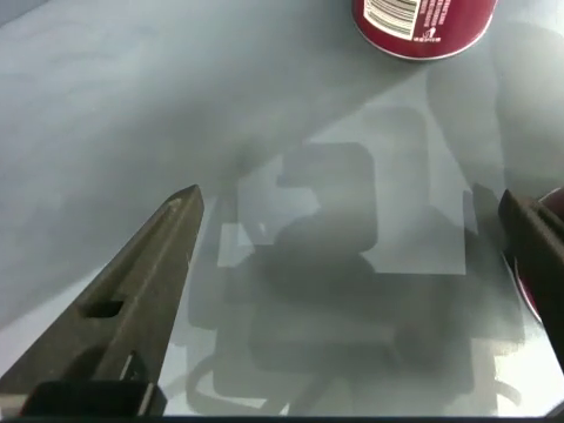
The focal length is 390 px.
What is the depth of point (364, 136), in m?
0.170
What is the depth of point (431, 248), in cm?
15.2
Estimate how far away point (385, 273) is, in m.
0.151
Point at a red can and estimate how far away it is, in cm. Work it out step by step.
Position in the image: (421, 29)
Edge pixels: (360, 29), (485, 29)
Apparent span = 485 - 360 = 125 px
Actual span: about 5.5 cm
Distance from the camera = focal length * actual span / apparent span = 390 * 5.5 / 125 = 17.2 cm
